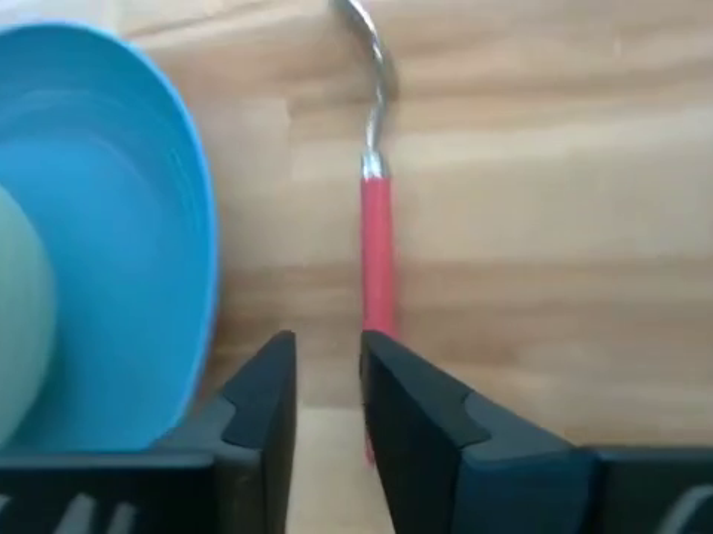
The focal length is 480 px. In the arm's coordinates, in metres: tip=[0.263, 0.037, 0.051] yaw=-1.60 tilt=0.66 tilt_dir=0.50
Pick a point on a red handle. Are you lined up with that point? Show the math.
Red handle: at (376, 244)
Spot straight below the gripper: (387, 355)
Gap right in the picture ≈ -0.001 m
Gap up in the picture ≈ 0.040 m
Picture right, in the arm's axes = (cos(yaw), sin(yaw)) = (cos(-1.60), sin(-1.60)) = (-0.029, -1.000)
Picture up, in the arm's axes = (-sin(yaw), cos(yaw)) = (1.000, -0.029)
Move = gap right × picture right + gap up × picture up = -0.001 × (-0.029, -1.000) + 0.040 × (1.000, -0.029) = (0.040, 0.000) m
New position = tip + move = (0.263, 0.037) + (0.040, 0.000) = (0.303, 0.037) m
Length of the move = √(0.040² + 0.000²) = 0.040 m
Lined up (within 0.02 m)? 0.040 ≥ 0.02, so no
